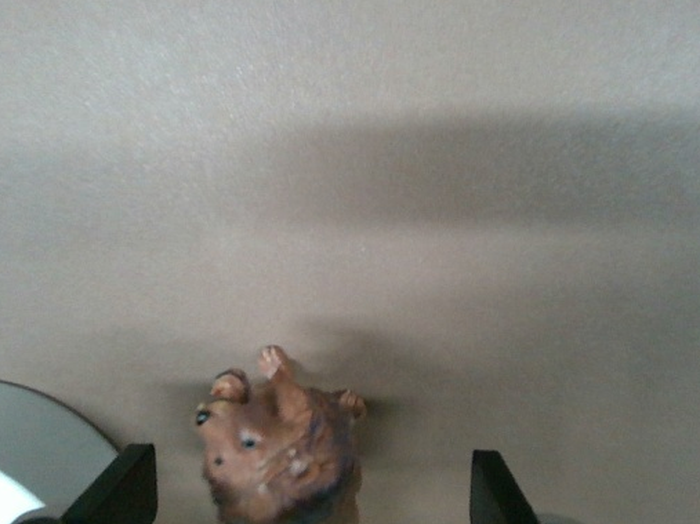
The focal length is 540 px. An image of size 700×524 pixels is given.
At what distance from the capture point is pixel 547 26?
15.0 centimetres

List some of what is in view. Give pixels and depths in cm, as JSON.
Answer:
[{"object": "lion statue", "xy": [280, 461], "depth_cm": 10.7}]

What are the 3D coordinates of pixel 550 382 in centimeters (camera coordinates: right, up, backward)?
(6.6, -4.0, -17.5)

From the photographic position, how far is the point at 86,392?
183mm

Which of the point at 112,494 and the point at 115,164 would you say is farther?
the point at 115,164

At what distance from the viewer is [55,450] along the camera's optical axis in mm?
168

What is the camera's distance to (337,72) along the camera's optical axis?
15.6cm

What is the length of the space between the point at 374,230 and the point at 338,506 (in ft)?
0.267

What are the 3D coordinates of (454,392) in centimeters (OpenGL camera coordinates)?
(3.5, -4.4, -17.7)

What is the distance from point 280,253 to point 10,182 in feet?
0.288

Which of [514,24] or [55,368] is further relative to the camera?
[55,368]

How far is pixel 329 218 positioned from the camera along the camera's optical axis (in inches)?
6.52

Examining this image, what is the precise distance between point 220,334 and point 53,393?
6.5 cm

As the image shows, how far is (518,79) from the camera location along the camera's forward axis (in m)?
0.154

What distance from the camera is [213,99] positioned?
15.9 centimetres

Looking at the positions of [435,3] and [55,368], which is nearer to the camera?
[435,3]

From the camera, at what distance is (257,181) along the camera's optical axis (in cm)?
16.4

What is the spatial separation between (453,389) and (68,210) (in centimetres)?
13.7
